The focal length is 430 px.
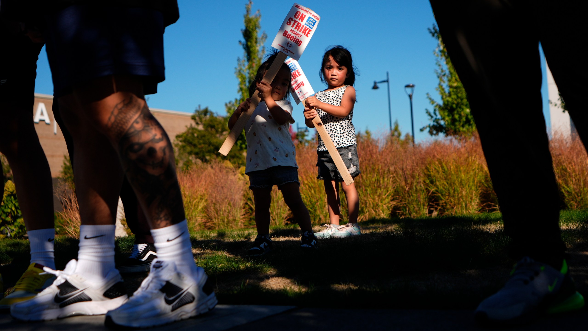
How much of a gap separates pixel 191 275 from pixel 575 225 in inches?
134

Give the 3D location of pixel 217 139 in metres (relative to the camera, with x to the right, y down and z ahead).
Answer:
(-3.36, -1.15, 18.97)

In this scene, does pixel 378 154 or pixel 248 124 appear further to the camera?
pixel 378 154

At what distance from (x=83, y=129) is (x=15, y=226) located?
6.64m

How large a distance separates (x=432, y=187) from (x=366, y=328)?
6.05 metres

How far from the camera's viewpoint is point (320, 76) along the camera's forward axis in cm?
482

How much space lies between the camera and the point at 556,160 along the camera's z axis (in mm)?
6652

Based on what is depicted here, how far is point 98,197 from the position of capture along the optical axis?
1.77 m

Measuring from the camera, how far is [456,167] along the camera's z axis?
22.5 feet

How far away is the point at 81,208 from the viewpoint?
175cm

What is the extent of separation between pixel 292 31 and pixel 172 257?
2.45 metres

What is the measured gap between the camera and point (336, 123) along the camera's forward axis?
4.38 metres

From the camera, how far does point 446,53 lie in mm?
12484

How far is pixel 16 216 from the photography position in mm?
7273

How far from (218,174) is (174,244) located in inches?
273

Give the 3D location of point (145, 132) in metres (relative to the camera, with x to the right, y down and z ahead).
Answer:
(-0.51, -0.11, 1.50)

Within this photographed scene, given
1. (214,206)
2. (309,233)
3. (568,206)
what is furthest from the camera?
(214,206)

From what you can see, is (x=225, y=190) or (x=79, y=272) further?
(x=225, y=190)

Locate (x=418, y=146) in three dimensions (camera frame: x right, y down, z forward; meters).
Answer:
(2.27, -0.34, 7.91)

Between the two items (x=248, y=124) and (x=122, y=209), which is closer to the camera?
(x=248, y=124)

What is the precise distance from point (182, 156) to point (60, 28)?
1912cm

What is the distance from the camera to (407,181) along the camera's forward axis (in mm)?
7031

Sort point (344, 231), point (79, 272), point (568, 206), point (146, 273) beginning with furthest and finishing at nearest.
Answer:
point (568, 206) > point (344, 231) > point (146, 273) > point (79, 272)
